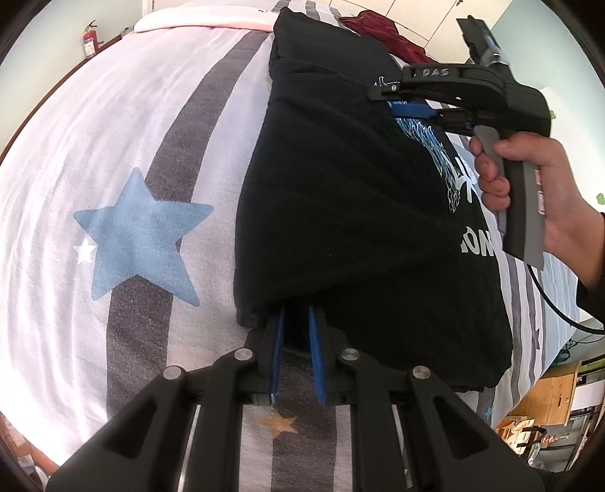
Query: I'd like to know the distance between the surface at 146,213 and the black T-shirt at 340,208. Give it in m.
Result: Estimated: 0.122 m.
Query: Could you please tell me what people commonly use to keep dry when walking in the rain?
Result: An umbrella.
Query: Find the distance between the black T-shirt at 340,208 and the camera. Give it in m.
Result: I'd estimate 0.143 m.
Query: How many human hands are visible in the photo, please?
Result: One hand.
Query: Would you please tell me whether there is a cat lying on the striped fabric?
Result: No, there isn't.
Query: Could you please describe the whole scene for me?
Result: A piece of black clothing with light printing lies partly folded on a bed or similar surface covered in striped, star-patterned fabric. A hand on the right holds a dark gripper device over it, while another gripper's jaws reach in from the bottom edge. Pale walls and some furniture can be seen around the edges of the room.
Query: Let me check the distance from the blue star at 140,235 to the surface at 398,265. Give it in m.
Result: Best guess: 0.163 m.
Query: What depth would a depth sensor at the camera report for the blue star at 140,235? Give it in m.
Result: About 0.114 m from the camera.
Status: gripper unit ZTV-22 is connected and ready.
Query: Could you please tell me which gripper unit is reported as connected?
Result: ZTV-22
